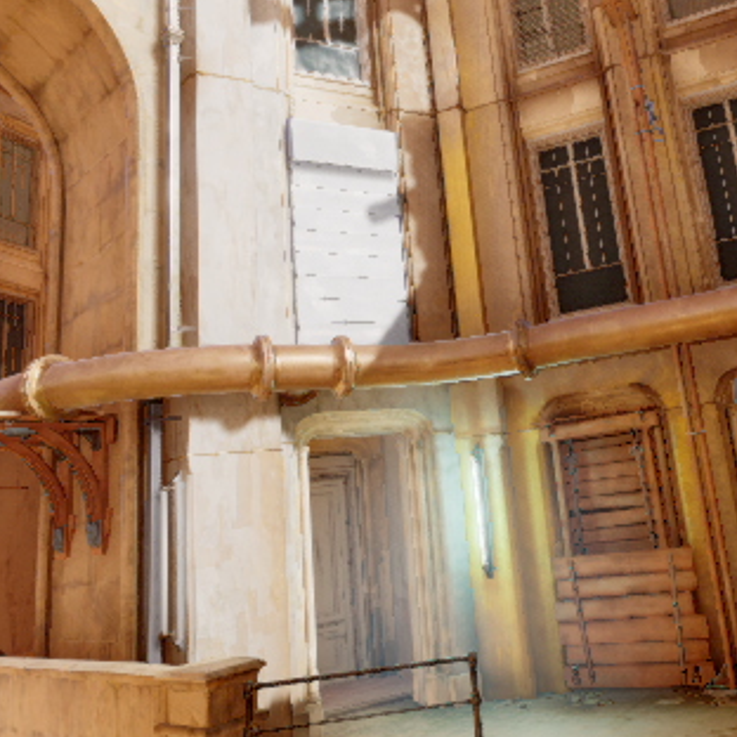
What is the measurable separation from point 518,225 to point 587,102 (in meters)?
2.02

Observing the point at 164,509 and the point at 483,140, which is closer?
the point at 164,509

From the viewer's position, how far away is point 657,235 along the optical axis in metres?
8.97

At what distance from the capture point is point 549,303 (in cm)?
1011

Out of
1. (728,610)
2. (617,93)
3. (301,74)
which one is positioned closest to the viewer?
(728,610)

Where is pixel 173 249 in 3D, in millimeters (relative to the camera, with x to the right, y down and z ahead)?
(-2199, -1450, 9373)

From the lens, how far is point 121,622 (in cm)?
879

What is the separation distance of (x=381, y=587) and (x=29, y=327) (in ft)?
36.3

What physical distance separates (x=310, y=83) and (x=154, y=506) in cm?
599

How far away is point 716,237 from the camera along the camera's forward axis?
9185mm

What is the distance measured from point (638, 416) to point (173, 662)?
5780 mm

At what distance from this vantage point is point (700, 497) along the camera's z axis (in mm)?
8323

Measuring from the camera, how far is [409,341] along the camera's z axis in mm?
10118

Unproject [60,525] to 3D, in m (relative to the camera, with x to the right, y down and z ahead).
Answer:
(-3.63, 1.86, 10.32)

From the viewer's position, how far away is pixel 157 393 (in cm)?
858

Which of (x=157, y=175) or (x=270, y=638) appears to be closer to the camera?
(x=270, y=638)

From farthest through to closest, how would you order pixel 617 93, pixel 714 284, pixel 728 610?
pixel 617 93, pixel 714 284, pixel 728 610

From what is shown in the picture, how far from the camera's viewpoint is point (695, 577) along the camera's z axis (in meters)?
8.42

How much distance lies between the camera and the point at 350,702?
10.3 meters

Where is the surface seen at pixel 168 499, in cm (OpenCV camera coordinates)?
(-203, 135, 877)

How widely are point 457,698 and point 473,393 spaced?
365cm

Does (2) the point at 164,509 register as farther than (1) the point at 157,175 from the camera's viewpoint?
No

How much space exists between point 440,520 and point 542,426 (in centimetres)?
177
